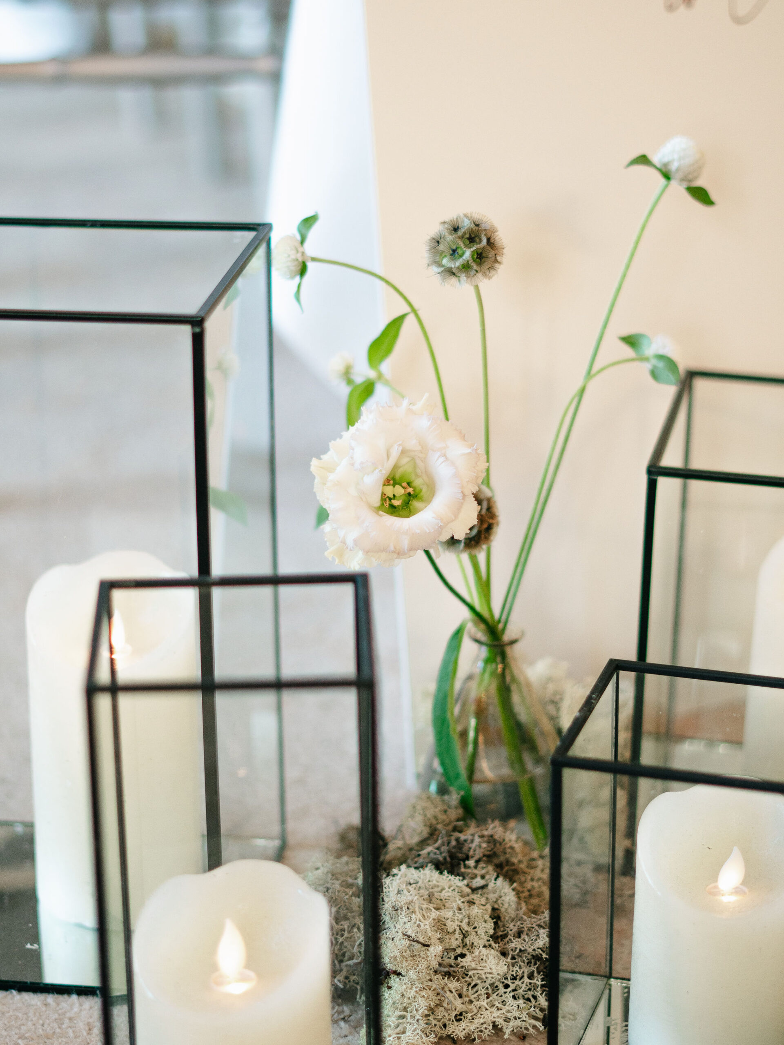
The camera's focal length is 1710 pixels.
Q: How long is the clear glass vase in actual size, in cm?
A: 10.6
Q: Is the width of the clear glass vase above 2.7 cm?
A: Yes
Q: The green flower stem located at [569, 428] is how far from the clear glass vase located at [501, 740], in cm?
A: 15.6
